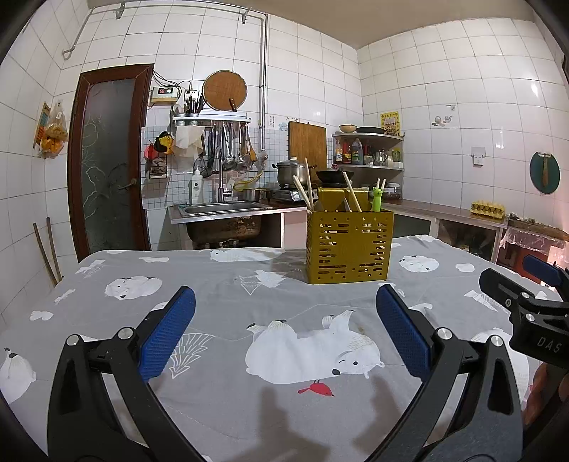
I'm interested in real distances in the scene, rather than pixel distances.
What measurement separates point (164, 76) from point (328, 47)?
1.816 m

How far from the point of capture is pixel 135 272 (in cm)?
37.6

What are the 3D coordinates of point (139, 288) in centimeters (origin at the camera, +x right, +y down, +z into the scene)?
(-25.8, 11.2, 32.0)

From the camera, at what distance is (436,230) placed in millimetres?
1264

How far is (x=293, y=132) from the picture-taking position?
1.822 metres

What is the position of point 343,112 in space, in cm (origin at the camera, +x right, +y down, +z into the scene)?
(64.3, -124.4, 211.5)

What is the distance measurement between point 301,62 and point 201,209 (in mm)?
1726

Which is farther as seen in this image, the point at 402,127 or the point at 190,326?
the point at 402,127

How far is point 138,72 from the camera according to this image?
3.460 ft

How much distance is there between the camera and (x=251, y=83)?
1.544m

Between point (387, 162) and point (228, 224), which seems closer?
point (228, 224)

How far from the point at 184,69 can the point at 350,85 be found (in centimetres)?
182.5

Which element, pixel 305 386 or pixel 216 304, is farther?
pixel 216 304

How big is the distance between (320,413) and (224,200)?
5.090ft

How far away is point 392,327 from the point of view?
0.281ft

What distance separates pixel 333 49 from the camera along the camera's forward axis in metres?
1.899

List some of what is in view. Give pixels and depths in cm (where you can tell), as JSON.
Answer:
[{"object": "green snail-topped utensil", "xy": [377, 199], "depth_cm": 41.2}, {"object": "brown door", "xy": [106, 160], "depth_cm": 112.4}, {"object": "steel sink", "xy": [220, 209]}, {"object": "yellow perforated utensil holder", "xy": [350, 246], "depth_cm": 36.5}]

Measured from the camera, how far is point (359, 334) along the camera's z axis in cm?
23.3
